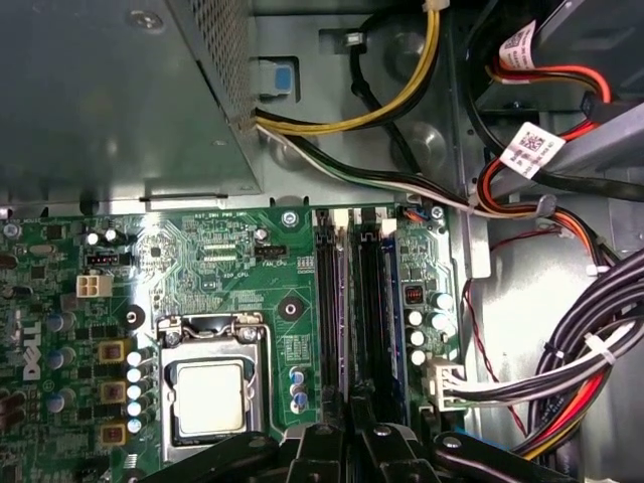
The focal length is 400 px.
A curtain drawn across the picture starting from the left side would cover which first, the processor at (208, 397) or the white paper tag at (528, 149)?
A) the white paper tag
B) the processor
B
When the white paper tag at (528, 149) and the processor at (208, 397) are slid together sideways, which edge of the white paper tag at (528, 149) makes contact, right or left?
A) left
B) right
A
